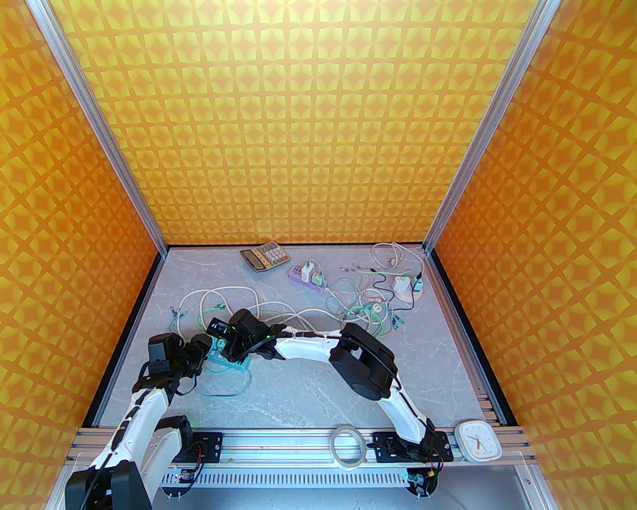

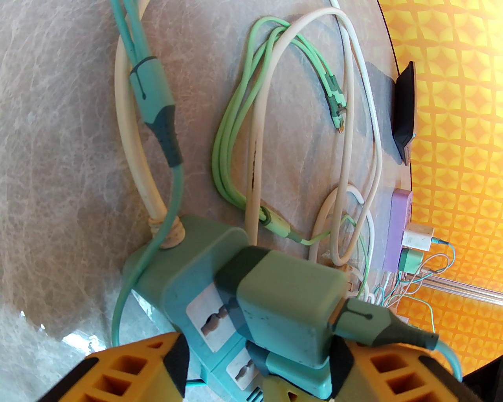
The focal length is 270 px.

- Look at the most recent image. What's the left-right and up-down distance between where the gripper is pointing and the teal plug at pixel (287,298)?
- right 1.6 centimeters / up 2.0 centimeters
